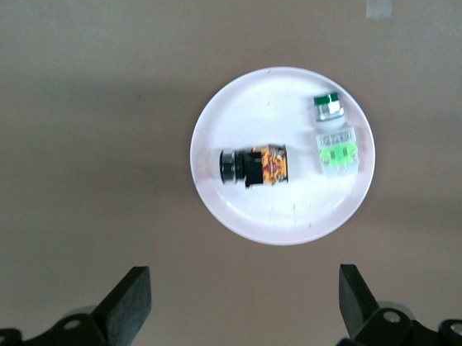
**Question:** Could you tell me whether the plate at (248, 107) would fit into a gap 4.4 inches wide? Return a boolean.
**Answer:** False

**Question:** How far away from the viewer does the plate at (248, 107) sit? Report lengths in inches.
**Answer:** Around 12.7 inches.

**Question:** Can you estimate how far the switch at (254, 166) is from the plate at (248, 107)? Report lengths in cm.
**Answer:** Around 6.0 centimeters.

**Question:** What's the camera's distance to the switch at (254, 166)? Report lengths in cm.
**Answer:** Around 31.1 centimeters.

